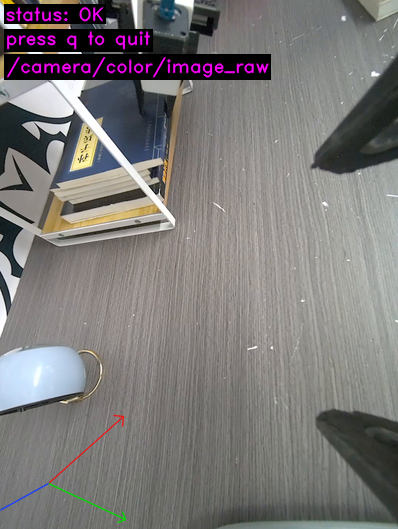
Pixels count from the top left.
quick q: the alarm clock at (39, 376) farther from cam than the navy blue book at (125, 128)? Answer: no
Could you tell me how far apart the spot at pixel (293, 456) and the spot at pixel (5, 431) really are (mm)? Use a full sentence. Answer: The Euclidean distance from the spot at pixel (293, 456) to the spot at pixel (5, 431) measures 336 mm.
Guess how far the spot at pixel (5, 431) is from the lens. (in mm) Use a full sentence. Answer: The spot at pixel (5, 431) is at a depth of 299 mm.
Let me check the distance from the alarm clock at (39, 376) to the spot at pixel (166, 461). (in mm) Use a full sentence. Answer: The actual distance between the alarm clock at (39, 376) and the spot at pixel (166, 461) is close to 141 mm.
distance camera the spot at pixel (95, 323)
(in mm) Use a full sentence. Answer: The camera depth at the spot at pixel (95, 323) is 328 mm.
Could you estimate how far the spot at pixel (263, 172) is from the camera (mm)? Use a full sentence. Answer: The distance between the lens and the spot at pixel (263, 172) is 345 mm.
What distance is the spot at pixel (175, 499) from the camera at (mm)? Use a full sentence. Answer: The camera depth at the spot at pixel (175, 499) is 208 mm.
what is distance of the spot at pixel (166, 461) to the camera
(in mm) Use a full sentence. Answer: From the look of it, the spot at pixel (166, 461) is 225 mm from the camera.
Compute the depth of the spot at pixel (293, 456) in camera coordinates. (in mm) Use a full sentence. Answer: In this image, the depth of the spot at pixel (293, 456) is roughly 197 mm.
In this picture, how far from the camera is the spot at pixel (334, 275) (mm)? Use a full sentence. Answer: The spot at pixel (334, 275) has a depth from the camera of 256 mm.
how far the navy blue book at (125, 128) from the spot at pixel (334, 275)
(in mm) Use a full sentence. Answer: Measured in 3D, the distance from the navy blue book at (125, 128) to the spot at pixel (334, 275) is 288 mm.
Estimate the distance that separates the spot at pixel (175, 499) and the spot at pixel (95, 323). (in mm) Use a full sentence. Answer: Taking depth into account, the spot at pixel (175, 499) and the spot at pixel (95, 323) are 214 mm apart.
